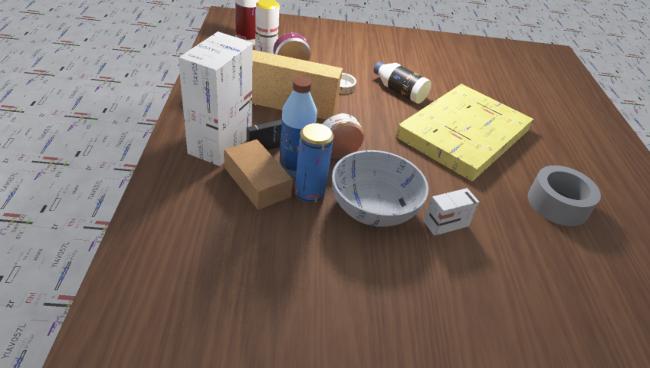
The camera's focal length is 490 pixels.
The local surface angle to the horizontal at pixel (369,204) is 0°.
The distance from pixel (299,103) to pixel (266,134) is 5 inches.
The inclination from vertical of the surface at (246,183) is 1°.
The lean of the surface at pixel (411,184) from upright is 26°.
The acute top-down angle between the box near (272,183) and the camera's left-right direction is 55°.
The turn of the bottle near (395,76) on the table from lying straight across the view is 44°.
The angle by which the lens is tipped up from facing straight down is 48°.
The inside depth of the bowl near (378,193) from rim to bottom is 2 inches.
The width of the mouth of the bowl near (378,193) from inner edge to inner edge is 6 inches.
